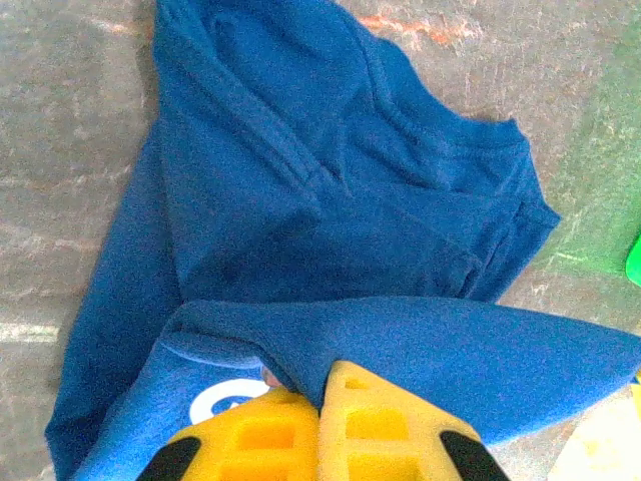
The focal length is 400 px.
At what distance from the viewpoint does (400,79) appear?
0.18 metres

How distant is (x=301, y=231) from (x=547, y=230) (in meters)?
0.21

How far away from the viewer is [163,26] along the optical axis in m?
0.13

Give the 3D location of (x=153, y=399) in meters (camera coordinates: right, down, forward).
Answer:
(-0.051, 0.050, 0.123)

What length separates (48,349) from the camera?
0.16 metres

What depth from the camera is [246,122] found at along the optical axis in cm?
15.0

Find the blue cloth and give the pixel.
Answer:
(421, 342)

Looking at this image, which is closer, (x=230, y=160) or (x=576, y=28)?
(x=230, y=160)

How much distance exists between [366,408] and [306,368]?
0.71 inches

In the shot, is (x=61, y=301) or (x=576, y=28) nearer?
(x=61, y=301)

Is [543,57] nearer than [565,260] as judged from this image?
Yes

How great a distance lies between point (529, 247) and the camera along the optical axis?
0.30 metres

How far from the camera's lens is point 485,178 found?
25.2cm

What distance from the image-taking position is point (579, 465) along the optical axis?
0.64 m

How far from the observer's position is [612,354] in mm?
204

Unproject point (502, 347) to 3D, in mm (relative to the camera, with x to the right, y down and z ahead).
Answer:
(76, 43, 160)

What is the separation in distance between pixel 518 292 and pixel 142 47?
340mm

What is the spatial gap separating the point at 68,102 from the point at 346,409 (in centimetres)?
13.4
